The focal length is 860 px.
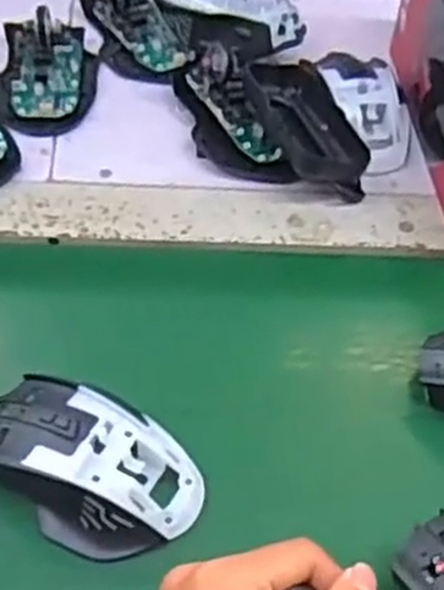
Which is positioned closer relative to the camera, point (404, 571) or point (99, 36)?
point (404, 571)

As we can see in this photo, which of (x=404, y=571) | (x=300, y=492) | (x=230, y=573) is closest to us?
(x=230, y=573)

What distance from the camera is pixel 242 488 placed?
0.49m

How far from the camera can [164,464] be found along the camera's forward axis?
41.0 cm

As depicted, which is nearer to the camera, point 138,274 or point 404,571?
point 404,571

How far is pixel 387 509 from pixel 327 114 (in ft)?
0.87

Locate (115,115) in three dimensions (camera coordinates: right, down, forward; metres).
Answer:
(-0.073, -0.121, 0.617)

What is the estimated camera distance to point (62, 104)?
0.61 m

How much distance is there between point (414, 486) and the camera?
493 millimetres

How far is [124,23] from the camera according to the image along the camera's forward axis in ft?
2.23

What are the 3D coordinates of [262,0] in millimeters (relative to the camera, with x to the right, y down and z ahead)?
(30, -217, 683)

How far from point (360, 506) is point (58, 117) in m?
0.33

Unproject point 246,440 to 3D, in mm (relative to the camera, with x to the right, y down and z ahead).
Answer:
(14, 85, 495)

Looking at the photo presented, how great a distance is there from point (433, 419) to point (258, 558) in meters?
0.18

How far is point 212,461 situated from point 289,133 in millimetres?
218

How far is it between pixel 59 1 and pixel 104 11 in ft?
0.16

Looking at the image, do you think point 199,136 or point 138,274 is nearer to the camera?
point 138,274

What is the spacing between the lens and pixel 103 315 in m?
0.50

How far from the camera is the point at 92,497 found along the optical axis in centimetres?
38.2

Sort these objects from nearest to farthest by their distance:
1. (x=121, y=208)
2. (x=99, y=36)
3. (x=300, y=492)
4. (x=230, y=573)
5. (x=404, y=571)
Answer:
(x=230, y=573), (x=404, y=571), (x=300, y=492), (x=121, y=208), (x=99, y=36)

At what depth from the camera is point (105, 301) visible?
50.5cm

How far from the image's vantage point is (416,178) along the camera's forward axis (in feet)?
1.95

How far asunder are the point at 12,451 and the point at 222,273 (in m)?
0.19
